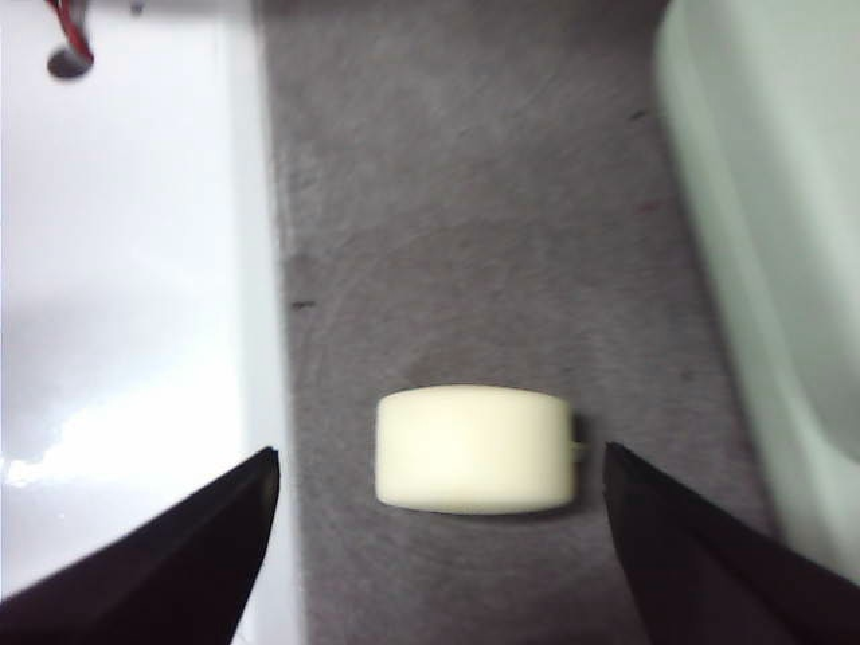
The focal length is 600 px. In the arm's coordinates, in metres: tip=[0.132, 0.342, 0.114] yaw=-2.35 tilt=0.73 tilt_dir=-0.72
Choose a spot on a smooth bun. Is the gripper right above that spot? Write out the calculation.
Smooth bun: at (473, 446)
Where the gripper would land: (450, 487)
Error right in the picture: about 0.006 m
Error up in the picture: about 0.011 m
Picture right, in the arm's axes = (cos(yaw), sin(yaw)) = (cos(-2.35), sin(-2.35)) = (-0.703, -0.711)
Picture up, in the arm's axes = (-sin(yaw), cos(yaw)) = (0.711, -0.703)
Move = error right * picture right + error up * picture up = 0.006 * (-0.703, -0.711) + 0.011 * (0.711, -0.703) = (0.004, -0.012) m
Target = tip + move = (0.132, 0.342) + (0.004, -0.012) = (0.136, 0.330) m
Length of the move = sqrt(0.004^2 + (-0.012)^2) = 0.013 m
Lined up (within 0.02 m)? 0.013 < 0.02, so yes
